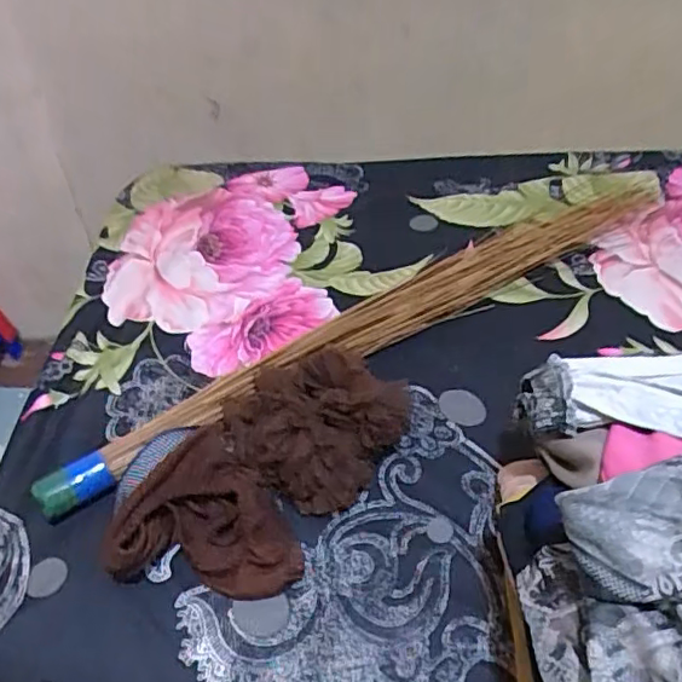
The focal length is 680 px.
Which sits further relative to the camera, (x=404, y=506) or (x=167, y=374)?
(x=167, y=374)

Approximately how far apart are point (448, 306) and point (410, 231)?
0.157 metres

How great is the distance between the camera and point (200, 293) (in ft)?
2.626

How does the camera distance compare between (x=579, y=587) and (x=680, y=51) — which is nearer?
(x=579, y=587)

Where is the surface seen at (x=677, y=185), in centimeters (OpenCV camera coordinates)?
(43.9, -20.3, 88.6)

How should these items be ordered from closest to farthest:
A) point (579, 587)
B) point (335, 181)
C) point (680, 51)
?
point (579, 587)
point (335, 181)
point (680, 51)

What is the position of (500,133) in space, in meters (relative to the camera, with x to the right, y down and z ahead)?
(0.295, -0.384, 1.259)

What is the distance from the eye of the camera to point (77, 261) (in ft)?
4.662

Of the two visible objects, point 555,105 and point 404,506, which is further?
point 555,105

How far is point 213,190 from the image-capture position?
36.01 inches

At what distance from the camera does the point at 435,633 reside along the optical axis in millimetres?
505

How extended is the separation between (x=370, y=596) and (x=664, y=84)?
3.269ft

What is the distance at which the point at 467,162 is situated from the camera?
91.9cm

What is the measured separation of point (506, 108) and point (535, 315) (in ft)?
1.808

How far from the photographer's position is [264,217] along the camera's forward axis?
88.5 cm

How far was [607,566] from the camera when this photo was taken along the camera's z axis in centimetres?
33.1

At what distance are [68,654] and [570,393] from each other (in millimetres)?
414

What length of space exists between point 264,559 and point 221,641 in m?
0.066

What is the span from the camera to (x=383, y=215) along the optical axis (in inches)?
35.48

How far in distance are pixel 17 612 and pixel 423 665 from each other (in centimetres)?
31.9

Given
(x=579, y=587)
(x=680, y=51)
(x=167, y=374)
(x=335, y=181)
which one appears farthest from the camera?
(x=680, y=51)

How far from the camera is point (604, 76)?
1.098m

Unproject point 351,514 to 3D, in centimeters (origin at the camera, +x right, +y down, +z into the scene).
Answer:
(0.9, 14.8, 58.0)
